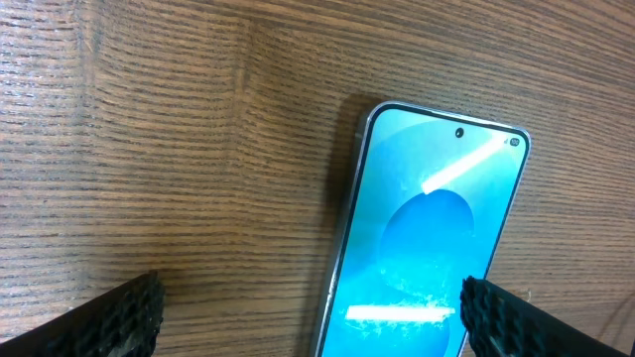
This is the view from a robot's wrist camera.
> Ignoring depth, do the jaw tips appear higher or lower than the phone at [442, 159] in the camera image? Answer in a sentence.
In the camera image, the jaw tips appear lower than the phone at [442, 159].
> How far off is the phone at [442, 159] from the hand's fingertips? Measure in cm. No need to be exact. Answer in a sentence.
The distance separating the phone at [442, 159] from the fingertips is 6cm.
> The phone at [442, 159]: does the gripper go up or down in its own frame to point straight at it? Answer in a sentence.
In the gripper's own frame, the vertical direction toward the phone at [442, 159] is up.
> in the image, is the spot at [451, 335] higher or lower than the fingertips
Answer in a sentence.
The spot at [451, 335] is lower in the image.
